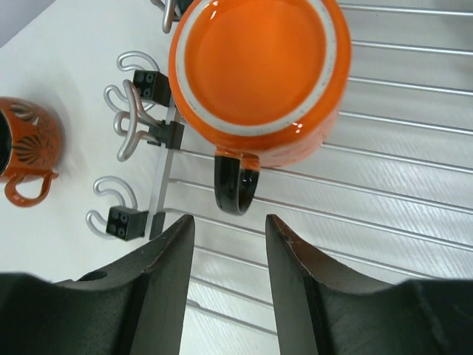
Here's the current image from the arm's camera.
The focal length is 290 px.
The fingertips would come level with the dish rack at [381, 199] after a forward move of 2.1 inches.
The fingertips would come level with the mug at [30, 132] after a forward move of 4.6 inches.
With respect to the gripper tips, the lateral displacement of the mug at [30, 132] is 7.1 inches left.
